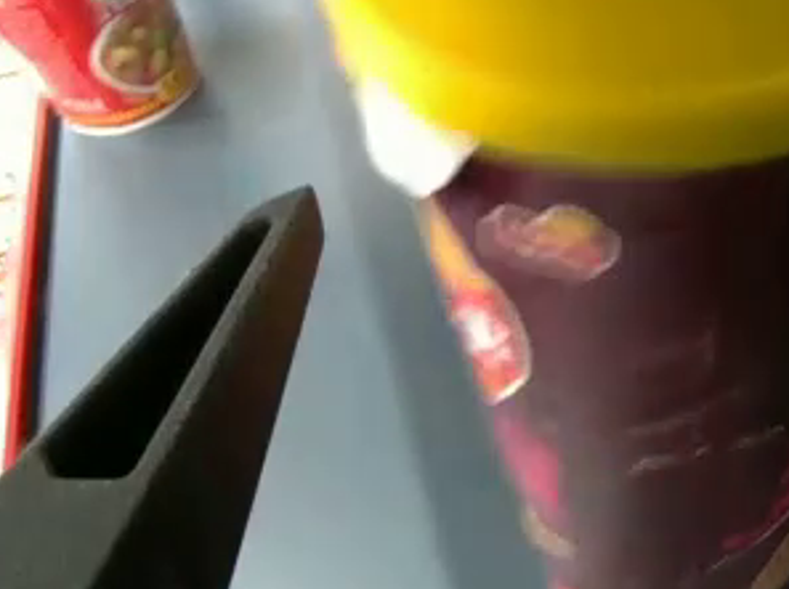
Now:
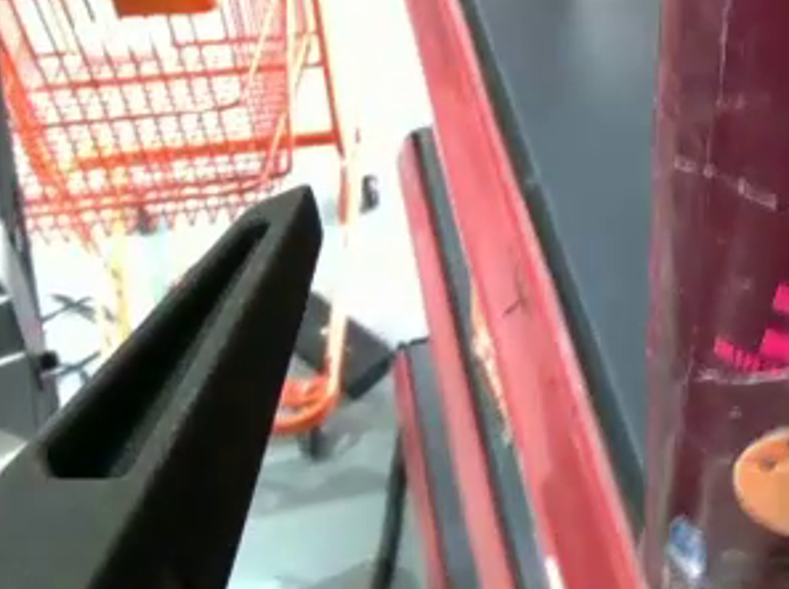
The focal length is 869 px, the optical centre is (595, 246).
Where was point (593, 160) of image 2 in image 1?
hidden
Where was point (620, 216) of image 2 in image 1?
hidden
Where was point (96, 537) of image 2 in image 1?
on the gripper
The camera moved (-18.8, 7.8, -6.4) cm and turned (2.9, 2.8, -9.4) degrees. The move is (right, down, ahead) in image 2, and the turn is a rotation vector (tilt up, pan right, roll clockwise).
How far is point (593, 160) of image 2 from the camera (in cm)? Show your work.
Match in image 1: hidden, so can't triangulate
Depth by eye ≈ 35.3 cm
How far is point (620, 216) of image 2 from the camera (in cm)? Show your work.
Match in image 1: hidden, so can't triangulate
Depth by eye ≈ 33.2 cm
